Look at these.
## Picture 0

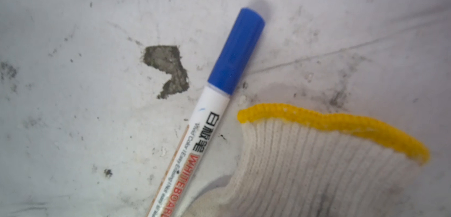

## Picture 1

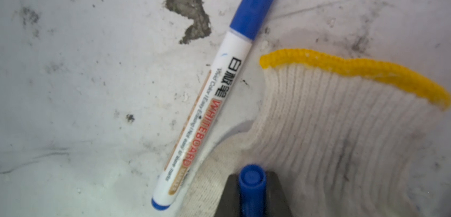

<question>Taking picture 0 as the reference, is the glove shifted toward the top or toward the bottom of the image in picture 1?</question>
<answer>toward the top</answer>
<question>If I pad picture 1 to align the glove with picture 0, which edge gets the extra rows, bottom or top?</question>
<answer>top</answer>
